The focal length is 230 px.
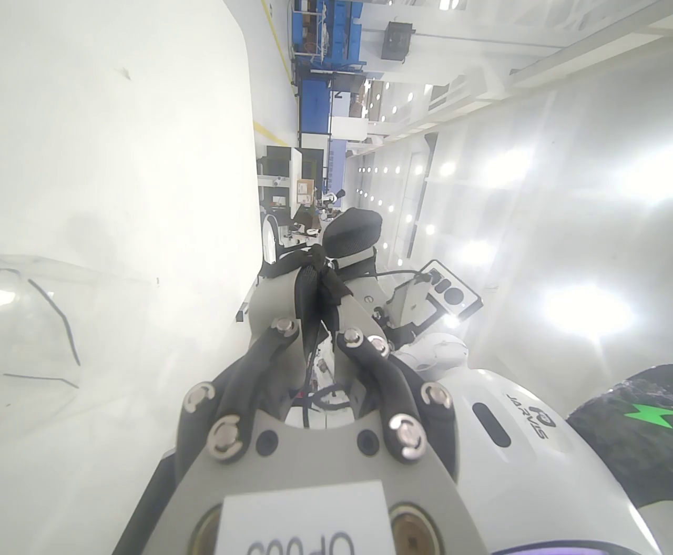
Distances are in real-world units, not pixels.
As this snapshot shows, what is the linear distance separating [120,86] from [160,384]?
0.32 meters

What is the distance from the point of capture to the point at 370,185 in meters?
6.64

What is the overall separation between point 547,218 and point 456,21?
358.9 cm

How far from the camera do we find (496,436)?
0.35m

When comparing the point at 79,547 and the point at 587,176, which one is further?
the point at 587,176

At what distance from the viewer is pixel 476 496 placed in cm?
31.2

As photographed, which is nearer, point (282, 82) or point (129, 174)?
point (129, 174)

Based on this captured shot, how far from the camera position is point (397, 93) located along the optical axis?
5743 mm

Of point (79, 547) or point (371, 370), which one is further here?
point (79, 547)

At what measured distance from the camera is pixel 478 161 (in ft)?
14.39

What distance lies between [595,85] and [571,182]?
1141 millimetres

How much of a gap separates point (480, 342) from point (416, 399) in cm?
512.0

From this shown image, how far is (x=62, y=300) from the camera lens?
0.18m

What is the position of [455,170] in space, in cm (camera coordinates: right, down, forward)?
(275.7, -220.9, 490.2)

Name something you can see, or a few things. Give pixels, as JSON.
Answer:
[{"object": "clear plastic bag", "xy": [37, 326]}]

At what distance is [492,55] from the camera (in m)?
4.00

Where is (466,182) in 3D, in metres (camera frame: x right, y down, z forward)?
(2.820, -1.854, 4.645)

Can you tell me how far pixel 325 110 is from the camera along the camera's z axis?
5.12m
